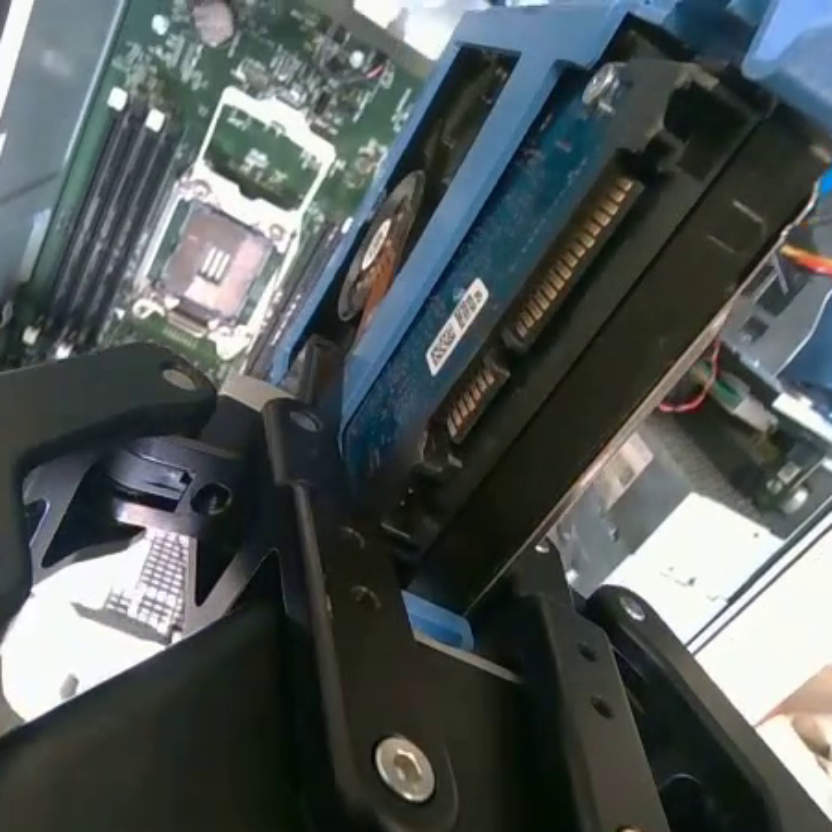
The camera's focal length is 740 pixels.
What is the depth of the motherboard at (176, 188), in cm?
40.9
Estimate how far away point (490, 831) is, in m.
0.07
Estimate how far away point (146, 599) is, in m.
0.56
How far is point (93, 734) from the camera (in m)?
0.06
